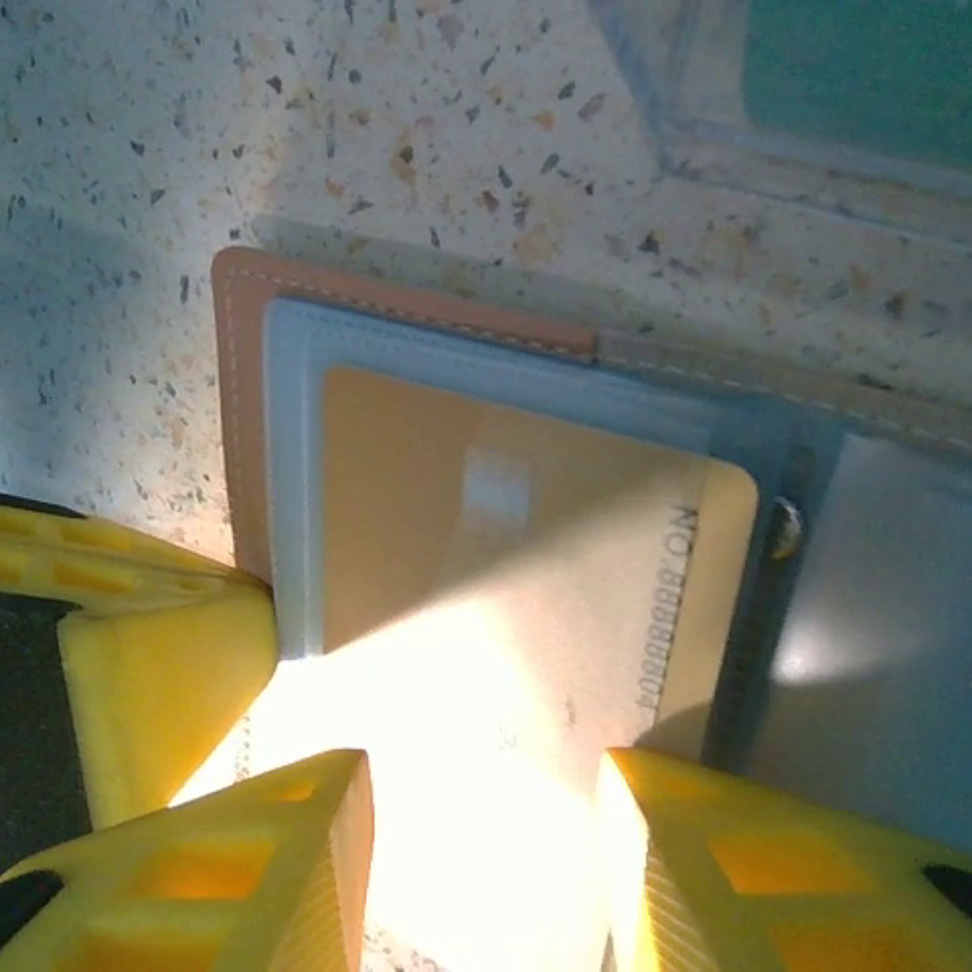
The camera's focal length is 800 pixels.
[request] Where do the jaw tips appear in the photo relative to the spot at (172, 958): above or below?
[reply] Above
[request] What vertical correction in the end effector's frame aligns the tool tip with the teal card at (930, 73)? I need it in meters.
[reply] 0.075 m up
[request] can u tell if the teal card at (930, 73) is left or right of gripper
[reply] Right
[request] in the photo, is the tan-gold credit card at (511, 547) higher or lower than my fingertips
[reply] Higher
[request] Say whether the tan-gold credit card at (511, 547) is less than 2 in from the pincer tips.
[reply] Yep
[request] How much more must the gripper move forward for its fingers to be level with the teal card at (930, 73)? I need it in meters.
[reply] 0.006 m
